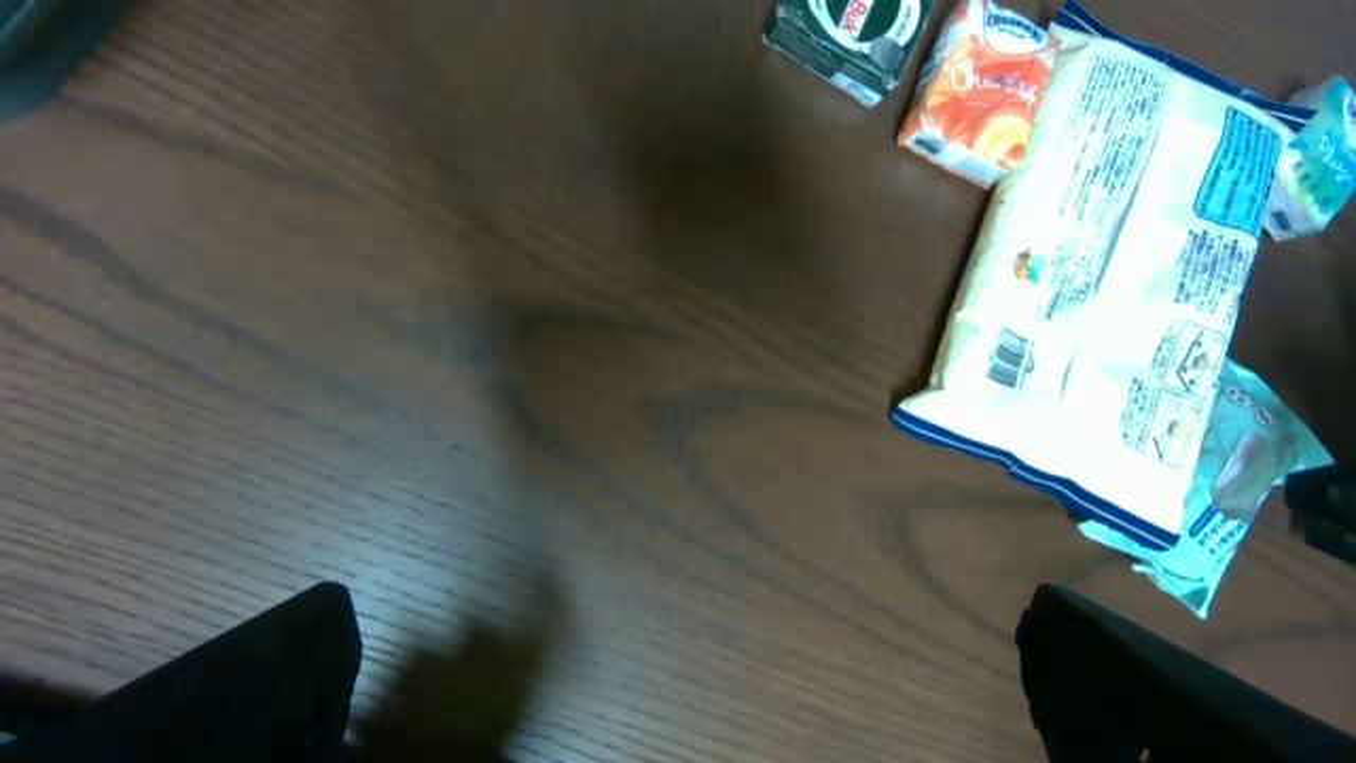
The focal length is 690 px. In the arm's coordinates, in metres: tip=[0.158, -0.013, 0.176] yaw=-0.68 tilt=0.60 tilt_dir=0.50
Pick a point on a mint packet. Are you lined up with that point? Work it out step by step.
Mint packet: at (1259, 446)
Spot straight below the gripper: (562, 506)
Offset right in the picture ~ 0.330 m
Offset up in the picture ~ 0.026 m
Picture right, in the arm's axes = (cos(yaw), sin(yaw)) = (cos(-0.68), sin(-0.68)) = (0.778, -0.629)
Picture up, in the arm's axes = (-sin(yaw), cos(yaw)) = (0.629, 0.778)
Move = offset right * picture right + offset up * picture up = 0.330 * (0.778, -0.629) + 0.026 * (0.629, 0.778) = (0.273, -0.187) m
New position = tip + move = (0.158, -0.013) + (0.273, -0.187) = (0.431, -0.200) m
Length of the move = sqrt(0.273**2 + (-0.187)**2) = 0.331 m
Lined up (within 0.02 m)? 0.331 >= 0.02, so no
